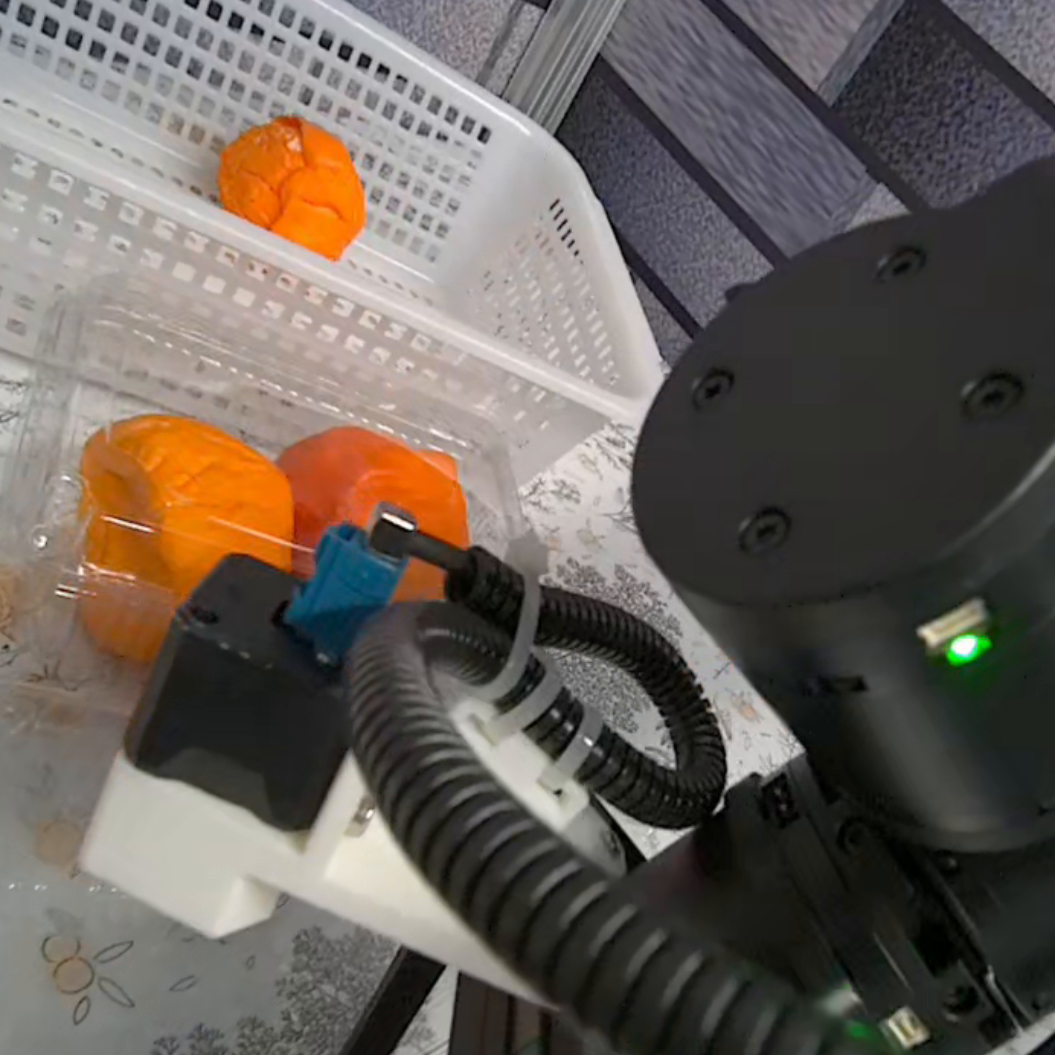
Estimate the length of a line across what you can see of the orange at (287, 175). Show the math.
Physical size ≈ 7.2 cm
Edge pixels: (228, 148), (366, 212)
Size in the image = √((366 - 228)² + (212 - 148)²) = 152 px
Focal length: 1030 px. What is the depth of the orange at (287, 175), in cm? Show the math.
Depth = focal length · physical size / size in the image = 1030 · 7.2 / 152 = 48.8 cm
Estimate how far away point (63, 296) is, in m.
0.360
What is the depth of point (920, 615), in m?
0.103
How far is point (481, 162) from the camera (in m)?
0.592
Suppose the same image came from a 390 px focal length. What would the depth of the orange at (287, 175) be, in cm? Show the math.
Depth = focal length · physical size / size in the image = 390 · 7.2 / 152 = 18.5 cm
